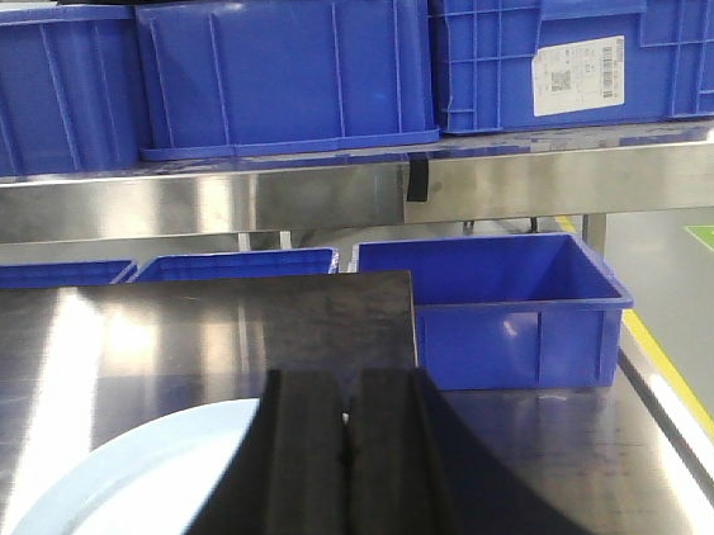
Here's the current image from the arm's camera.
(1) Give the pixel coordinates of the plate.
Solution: <128, 495>
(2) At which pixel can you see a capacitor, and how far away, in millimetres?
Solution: I can't answer that: there isn't a capacitor in the photo.
